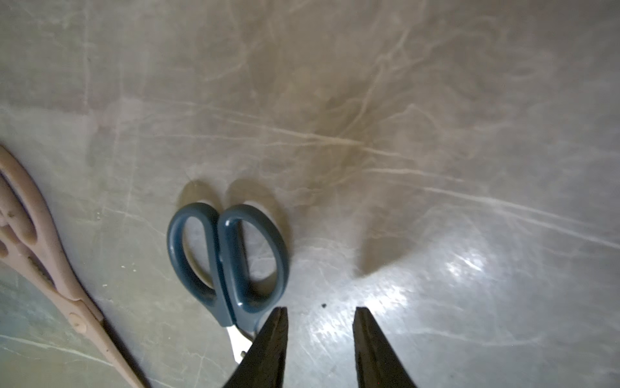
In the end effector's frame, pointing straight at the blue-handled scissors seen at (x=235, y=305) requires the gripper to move down.
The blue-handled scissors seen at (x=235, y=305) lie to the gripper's left.
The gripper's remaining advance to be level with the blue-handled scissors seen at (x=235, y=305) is 24 mm.
